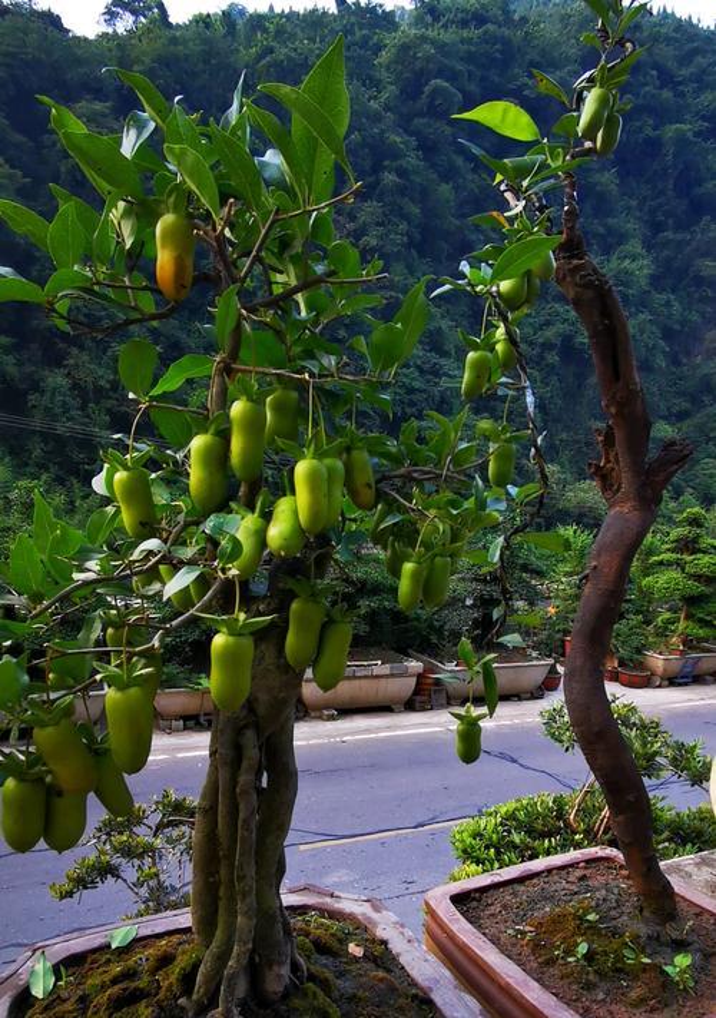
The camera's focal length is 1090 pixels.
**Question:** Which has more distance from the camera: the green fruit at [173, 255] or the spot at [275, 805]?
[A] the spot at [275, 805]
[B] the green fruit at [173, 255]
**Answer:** A

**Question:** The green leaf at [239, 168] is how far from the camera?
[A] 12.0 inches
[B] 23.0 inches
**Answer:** B

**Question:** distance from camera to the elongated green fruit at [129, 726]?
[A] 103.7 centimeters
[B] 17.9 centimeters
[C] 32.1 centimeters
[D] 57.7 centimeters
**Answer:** D

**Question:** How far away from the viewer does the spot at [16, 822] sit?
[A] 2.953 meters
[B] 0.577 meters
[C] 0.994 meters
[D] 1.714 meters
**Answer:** B

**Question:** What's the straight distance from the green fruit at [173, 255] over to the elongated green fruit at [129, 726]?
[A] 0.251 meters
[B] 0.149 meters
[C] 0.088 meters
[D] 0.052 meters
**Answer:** A

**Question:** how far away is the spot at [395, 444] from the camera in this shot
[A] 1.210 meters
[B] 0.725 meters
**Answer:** B

